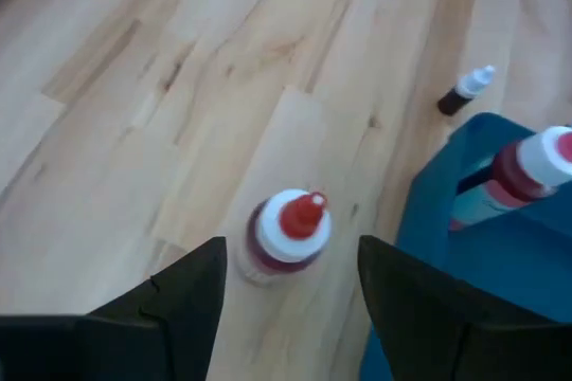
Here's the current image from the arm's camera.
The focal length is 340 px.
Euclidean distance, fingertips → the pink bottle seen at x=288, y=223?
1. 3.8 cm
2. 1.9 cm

2. 1.9 cm

